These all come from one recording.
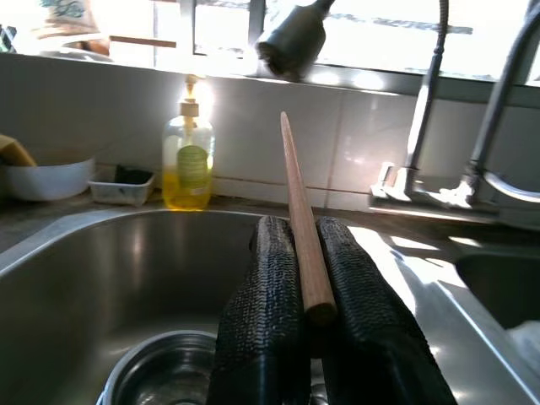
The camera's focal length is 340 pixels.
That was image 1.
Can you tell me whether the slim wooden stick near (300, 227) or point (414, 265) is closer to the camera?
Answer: The slim wooden stick near (300, 227)
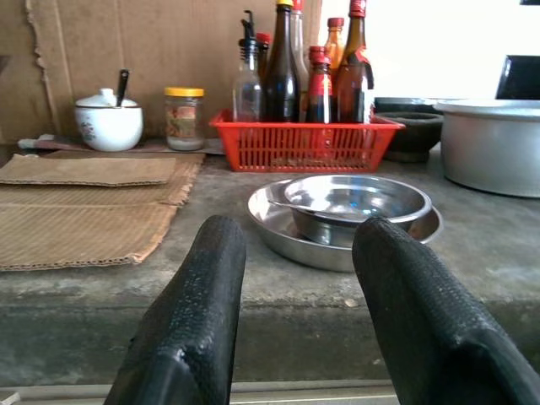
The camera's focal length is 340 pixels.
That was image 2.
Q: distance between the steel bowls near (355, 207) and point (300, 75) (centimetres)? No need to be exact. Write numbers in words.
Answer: Thirty-one centimetres
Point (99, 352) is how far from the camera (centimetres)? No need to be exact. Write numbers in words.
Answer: Twenty-four centimetres
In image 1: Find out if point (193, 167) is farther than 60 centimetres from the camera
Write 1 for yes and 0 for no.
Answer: 0
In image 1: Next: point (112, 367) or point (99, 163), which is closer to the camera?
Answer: Point (112, 367)
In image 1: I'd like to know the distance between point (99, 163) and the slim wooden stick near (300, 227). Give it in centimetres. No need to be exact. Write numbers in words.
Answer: Fifty-four centimetres
